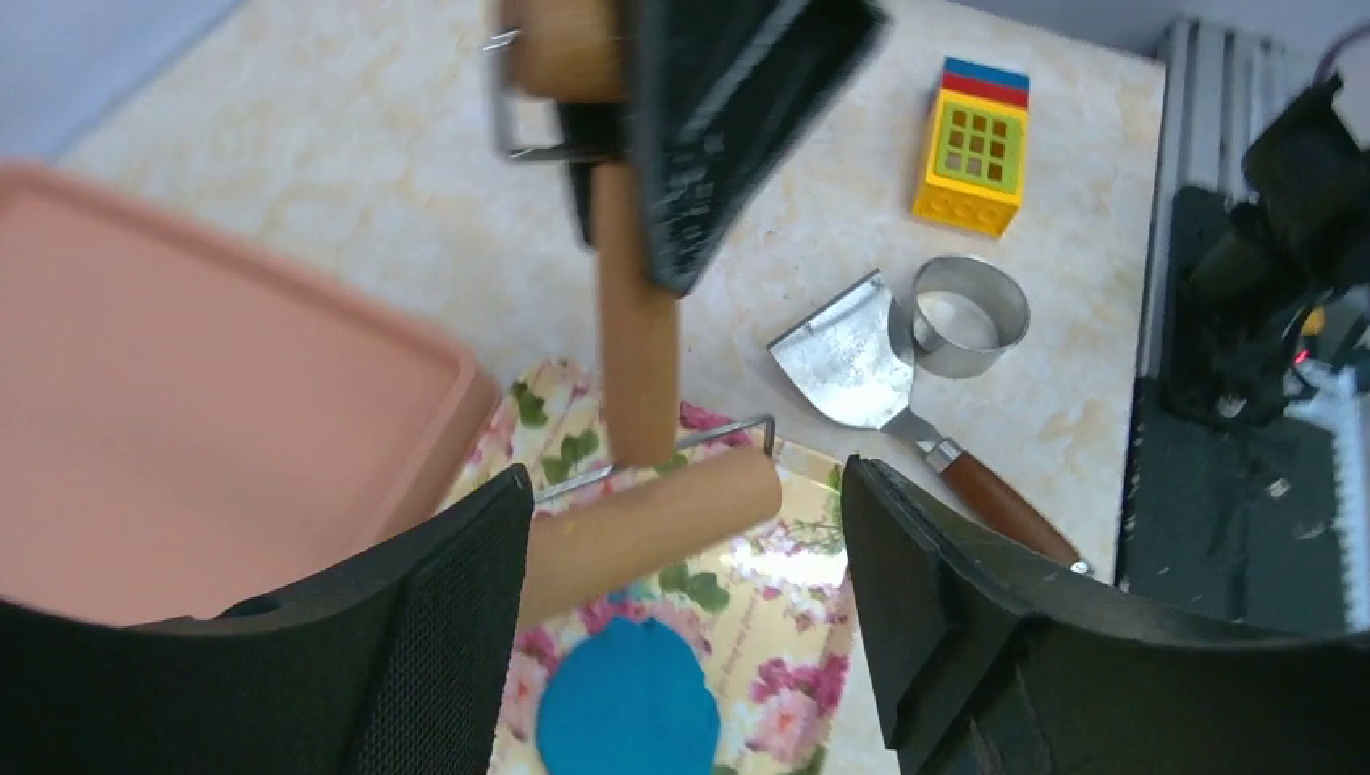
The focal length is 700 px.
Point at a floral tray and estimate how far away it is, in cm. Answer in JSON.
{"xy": [753, 598], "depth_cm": 35.4}
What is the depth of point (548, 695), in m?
0.32
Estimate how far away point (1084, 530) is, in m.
0.39
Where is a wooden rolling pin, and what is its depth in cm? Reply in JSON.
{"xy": [563, 52], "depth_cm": 14.6}
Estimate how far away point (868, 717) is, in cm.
33.4
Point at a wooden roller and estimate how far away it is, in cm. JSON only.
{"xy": [616, 540], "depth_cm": 20.5}
